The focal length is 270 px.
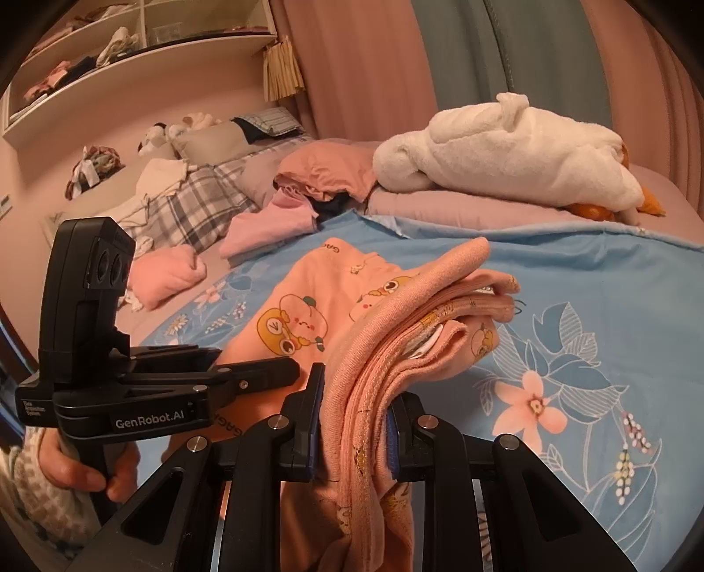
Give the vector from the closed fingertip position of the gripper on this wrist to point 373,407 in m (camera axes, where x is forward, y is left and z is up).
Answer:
(-0.044, -0.007, 0.002)

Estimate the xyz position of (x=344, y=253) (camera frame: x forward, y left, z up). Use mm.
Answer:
(250, 6, 46)

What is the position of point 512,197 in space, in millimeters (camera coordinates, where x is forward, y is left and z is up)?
(396, -289, 187)

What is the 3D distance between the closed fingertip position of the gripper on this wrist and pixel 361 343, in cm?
4.8

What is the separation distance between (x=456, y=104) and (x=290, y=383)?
1.040 metres

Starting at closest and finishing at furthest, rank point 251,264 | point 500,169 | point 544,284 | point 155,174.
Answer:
point 544,284
point 500,169
point 251,264
point 155,174

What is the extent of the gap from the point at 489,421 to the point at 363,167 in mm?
591

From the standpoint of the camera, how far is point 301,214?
593mm

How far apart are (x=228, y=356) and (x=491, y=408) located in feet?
0.631

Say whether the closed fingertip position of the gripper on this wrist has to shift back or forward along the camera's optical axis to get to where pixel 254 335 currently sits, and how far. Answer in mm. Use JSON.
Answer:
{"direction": "forward", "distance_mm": 49}

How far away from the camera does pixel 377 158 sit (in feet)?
1.710

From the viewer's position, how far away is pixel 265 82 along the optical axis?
1067 mm

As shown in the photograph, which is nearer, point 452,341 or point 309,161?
point 452,341

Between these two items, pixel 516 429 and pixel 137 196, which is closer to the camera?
pixel 516 429

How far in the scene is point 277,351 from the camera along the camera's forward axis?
0.586 feet

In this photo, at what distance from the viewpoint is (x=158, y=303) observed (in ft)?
1.531

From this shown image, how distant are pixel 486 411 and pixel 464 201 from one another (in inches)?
15.50

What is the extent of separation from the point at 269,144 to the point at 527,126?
107.0 centimetres

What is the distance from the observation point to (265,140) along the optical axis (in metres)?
1.030

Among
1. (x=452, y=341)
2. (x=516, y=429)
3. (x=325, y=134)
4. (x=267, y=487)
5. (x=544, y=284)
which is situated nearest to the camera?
(x=267, y=487)

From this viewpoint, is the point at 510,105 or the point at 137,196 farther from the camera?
the point at 137,196

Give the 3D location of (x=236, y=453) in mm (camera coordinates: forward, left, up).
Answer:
(67, 34, -45)

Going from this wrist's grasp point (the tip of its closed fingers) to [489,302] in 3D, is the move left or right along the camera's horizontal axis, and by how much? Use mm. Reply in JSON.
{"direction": "right", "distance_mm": 58}

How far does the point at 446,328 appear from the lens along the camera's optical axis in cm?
9.5

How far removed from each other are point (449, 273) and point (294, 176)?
59.7cm

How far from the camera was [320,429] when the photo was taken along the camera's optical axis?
0.270ft

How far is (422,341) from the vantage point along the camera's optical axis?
0.307 ft
